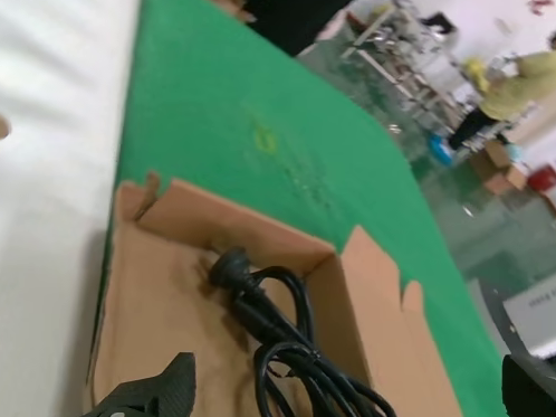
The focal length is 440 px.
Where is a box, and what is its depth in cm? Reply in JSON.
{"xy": [494, 166], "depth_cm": 524.9}
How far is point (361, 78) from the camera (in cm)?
432.6
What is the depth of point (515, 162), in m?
5.24
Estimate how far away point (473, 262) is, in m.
3.34
